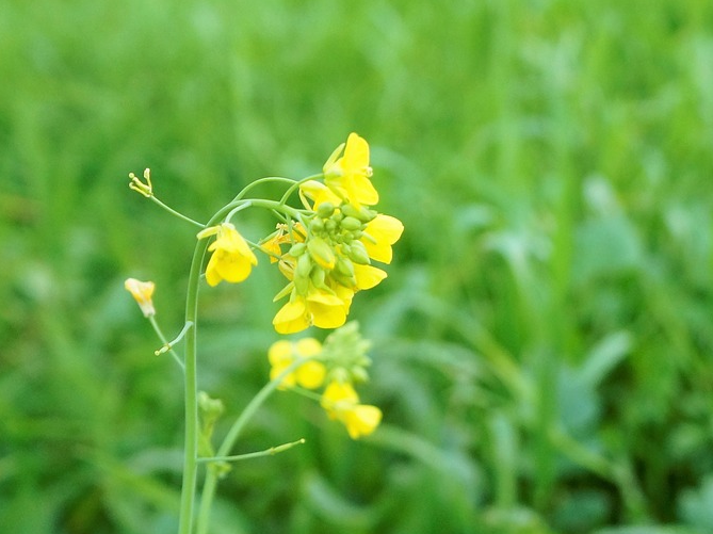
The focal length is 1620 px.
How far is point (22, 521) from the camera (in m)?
0.551
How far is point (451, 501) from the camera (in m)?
0.572
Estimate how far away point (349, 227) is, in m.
0.295
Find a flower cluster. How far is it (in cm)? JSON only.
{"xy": [313, 242], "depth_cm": 29.4}
